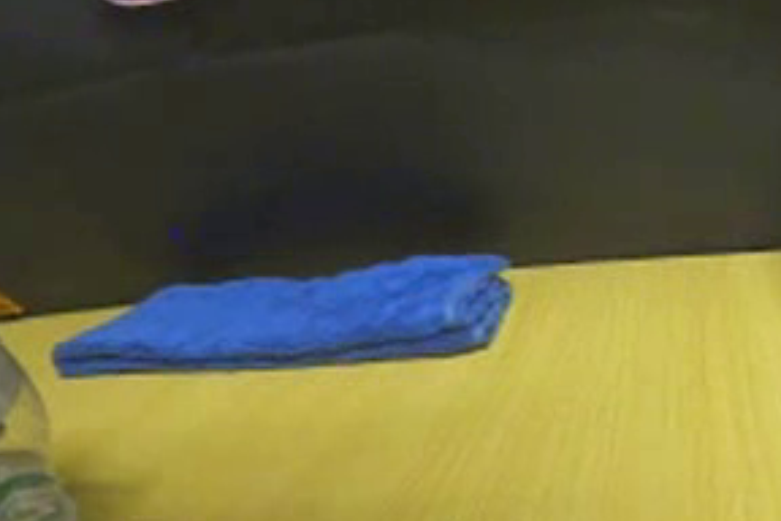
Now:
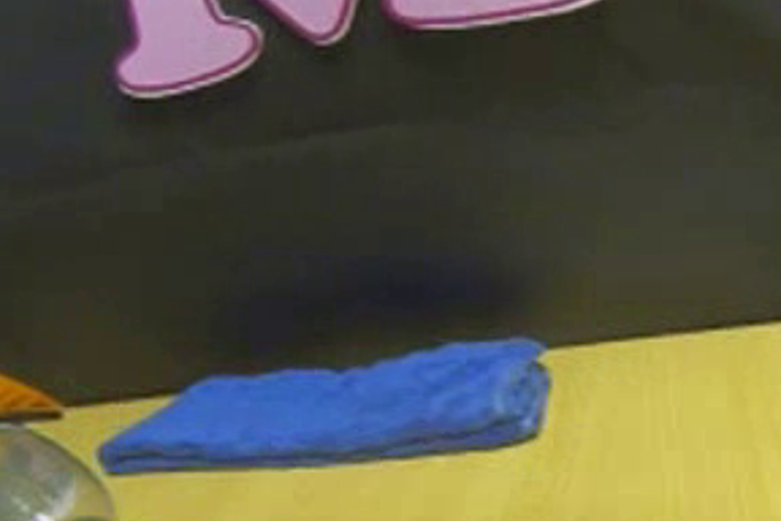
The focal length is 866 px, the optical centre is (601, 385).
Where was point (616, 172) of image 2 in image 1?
[594, 93]
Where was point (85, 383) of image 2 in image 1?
[47, 290]
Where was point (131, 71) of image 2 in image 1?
out of view
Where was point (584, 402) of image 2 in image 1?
[541, 316]
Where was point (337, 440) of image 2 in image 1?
[289, 347]
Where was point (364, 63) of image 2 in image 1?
out of view
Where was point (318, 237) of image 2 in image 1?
[291, 148]
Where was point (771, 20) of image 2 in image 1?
out of view
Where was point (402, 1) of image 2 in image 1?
out of view
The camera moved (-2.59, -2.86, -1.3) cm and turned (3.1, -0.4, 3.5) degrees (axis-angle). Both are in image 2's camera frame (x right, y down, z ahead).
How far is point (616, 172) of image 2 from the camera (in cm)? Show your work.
In image 1: (594, 93)
Lens distortion: too large to triangulate
Depth: about 61.9 cm
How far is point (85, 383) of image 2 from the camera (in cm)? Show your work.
In image 1: (47, 290)
Lens distortion: too large to triangulate
Depth: about 71.9 cm
